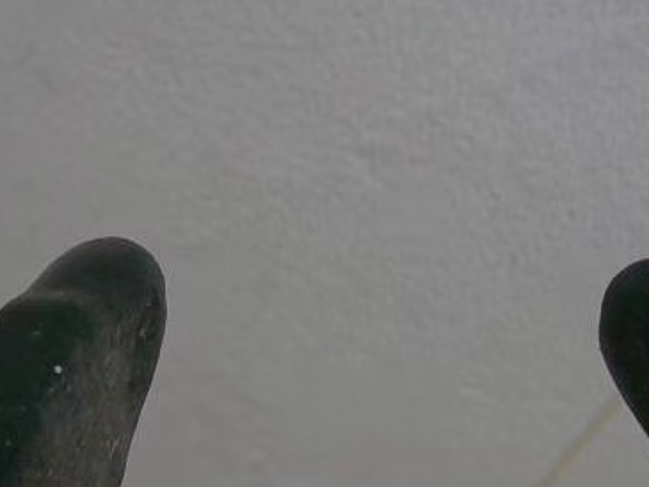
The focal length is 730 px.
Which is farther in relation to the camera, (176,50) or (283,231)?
(283,231)

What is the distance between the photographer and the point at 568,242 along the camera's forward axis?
0.898 feet

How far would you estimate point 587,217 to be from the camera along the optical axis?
26.6cm

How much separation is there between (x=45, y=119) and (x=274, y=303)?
4.47 inches

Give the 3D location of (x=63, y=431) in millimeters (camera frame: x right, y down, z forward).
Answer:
(-24, 17, 68)

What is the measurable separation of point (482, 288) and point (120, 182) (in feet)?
0.480

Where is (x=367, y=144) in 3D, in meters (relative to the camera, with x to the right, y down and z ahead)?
(0.015, -0.034, 0.250)

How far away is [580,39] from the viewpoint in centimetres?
22.1

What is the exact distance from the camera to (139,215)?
27.5 cm

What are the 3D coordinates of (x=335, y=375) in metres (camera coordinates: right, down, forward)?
(0.005, 0.060, 0.330)

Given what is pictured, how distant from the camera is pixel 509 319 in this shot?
11.86 inches

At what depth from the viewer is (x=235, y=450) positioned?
0.370 metres

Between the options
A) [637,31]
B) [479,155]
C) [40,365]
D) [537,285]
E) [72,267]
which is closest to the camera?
[40,365]

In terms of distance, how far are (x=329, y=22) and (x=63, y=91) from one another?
0.093 meters

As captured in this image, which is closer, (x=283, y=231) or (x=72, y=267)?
(x=72, y=267)

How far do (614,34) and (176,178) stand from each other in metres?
0.155

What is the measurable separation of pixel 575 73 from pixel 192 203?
0.463 feet

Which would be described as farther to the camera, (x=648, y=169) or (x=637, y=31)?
(x=648, y=169)

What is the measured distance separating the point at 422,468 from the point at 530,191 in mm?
178

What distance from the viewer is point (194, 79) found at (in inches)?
9.31

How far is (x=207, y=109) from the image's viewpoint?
244 millimetres

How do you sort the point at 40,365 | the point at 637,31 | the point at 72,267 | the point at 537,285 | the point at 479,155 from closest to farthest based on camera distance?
the point at 40,365 → the point at 72,267 → the point at 637,31 → the point at 479,155 → the point at 537,285

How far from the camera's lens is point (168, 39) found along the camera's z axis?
0.748 ft
